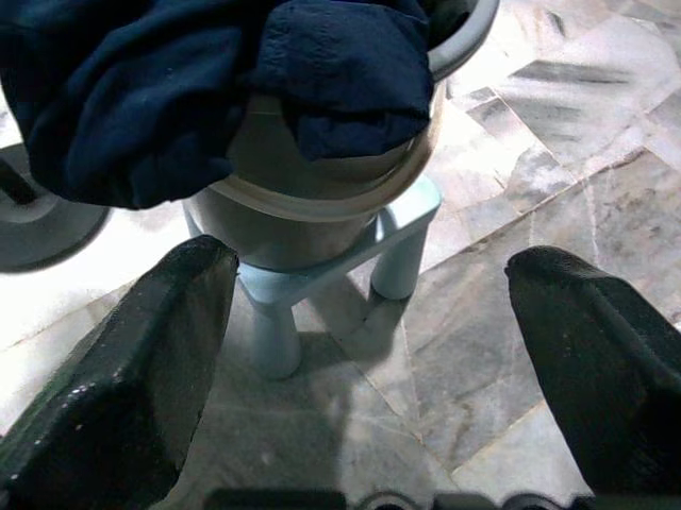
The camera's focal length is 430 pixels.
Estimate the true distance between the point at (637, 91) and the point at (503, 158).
Taking depth into account, the point at (637, 91) and the point at (503, 158) are 0.487 metres apart.
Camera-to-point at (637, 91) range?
Seen from the camera, the point at (637, 91) lies at a depth of 1.130 metres.
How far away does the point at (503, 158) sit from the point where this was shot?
Seen from the camera, the point at (503, 158) lies at a depth of 0.974 metres.
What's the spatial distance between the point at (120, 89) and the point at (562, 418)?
The estimated distance from the point at (562, 418) to the point at (120, 89) is 0.203 metres.
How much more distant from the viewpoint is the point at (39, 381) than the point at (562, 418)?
The point at (39, 381) is more remote from the camera than the point at (562, 418) by 0.587 metres.
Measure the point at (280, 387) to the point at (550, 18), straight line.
The point at (280, 387) and the point at (550, 18) sit about 1.257 metres from each other.
